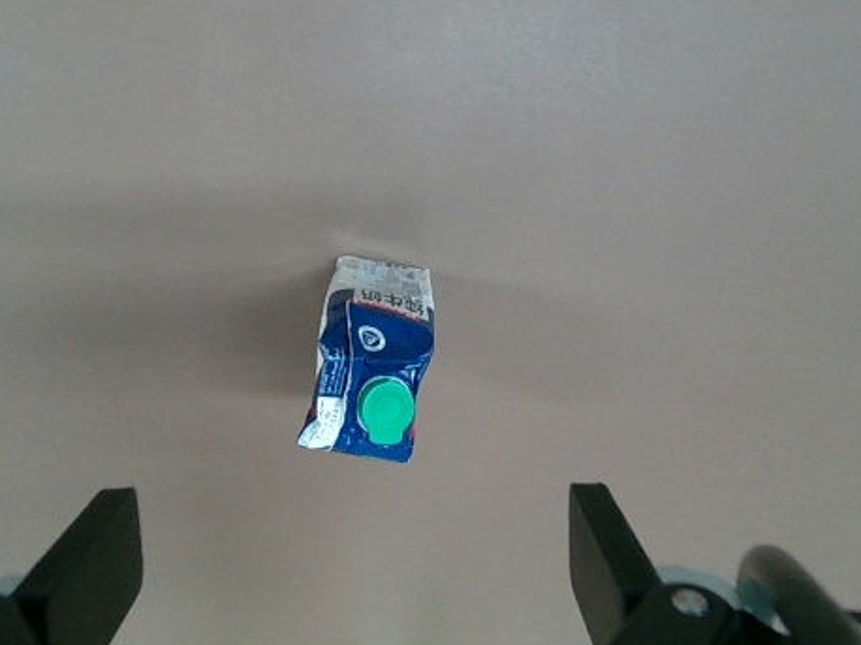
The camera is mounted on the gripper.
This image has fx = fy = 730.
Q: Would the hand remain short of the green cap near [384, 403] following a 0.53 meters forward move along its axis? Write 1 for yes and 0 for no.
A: 0
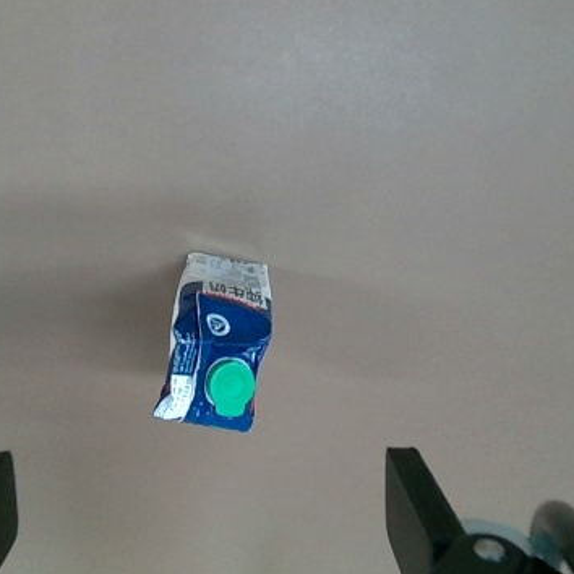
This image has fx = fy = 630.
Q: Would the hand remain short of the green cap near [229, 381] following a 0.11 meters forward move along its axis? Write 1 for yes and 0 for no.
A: 1
